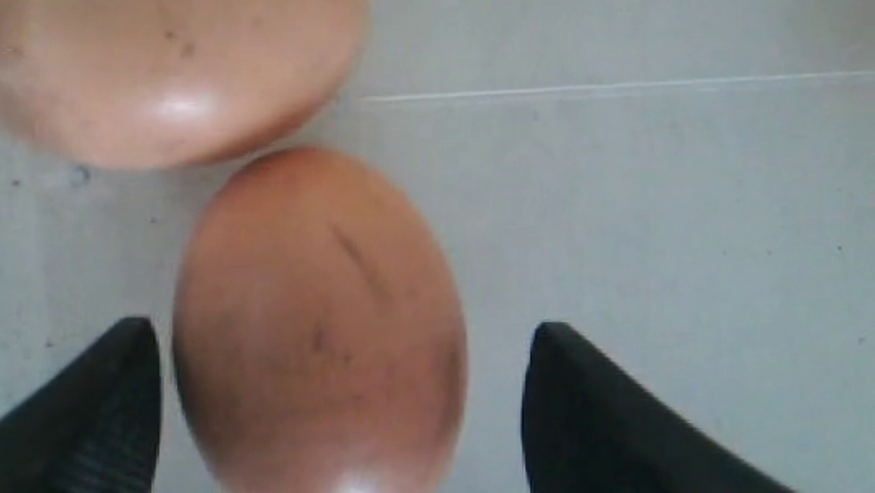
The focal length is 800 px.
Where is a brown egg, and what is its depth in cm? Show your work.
Pixel: (319, 334)
Opposite edges: (174, 352), (465, 352)
Apparent size = 465 - 174 = 291 px
Actual size: about 4.2 cm
Distance = focal length * actual size / apparent size = 800 * 4.2 / 291 = 11.5 cm
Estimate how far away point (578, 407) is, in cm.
9.7
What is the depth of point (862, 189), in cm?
17.0
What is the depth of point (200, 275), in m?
0.12
